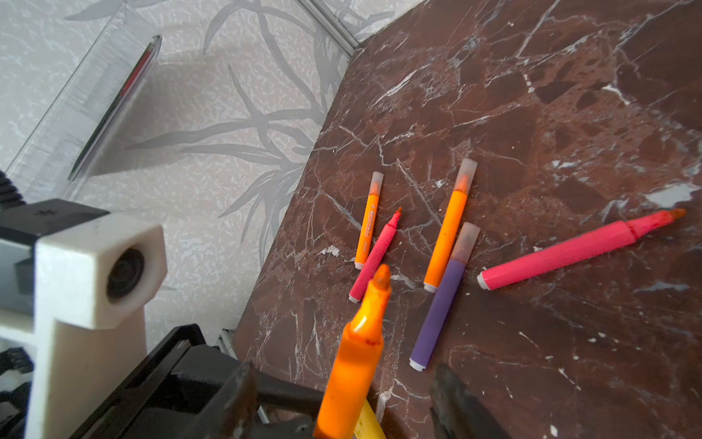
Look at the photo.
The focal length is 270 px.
Tell me how far into the scene the capped purple pen near (445, 298) sits, measured from the camera. Answer: 25.1 cm.
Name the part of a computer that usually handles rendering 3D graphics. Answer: The graphics card (GPU)
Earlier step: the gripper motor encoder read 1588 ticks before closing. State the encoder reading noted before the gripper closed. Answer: 1588 ticks
Quick one: the surface at (211, 394) nearer the lens than the smaller capped orange pen near (369, 222)? Write 1 for yes and 0 for no. Answer: 1
how far is the capped purple pen near (445, 298) from the smaller capped orange pen near (369, 222) in real life Answer: 14.7 cm.
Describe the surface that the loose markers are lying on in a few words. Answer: Dark reddish-brown marble-look surface
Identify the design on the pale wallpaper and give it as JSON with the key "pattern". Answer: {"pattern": "grey leaves"}
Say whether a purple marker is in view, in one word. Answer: Yes
